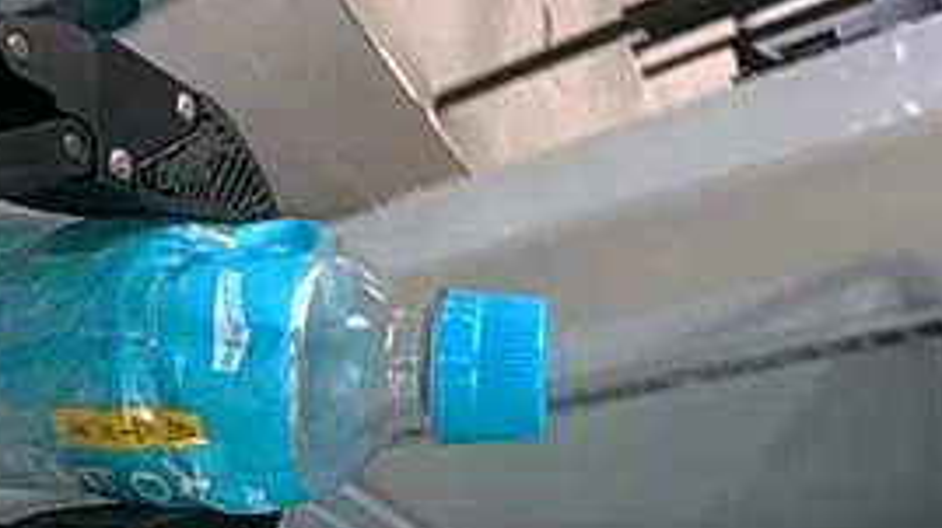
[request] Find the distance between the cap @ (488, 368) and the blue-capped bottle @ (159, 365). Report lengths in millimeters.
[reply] 62 millimeters
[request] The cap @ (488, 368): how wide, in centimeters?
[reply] 2.2 centimeters
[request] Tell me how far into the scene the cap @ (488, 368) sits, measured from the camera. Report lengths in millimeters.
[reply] 157 millimeters
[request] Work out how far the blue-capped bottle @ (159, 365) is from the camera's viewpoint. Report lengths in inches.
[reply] 5.4 inches
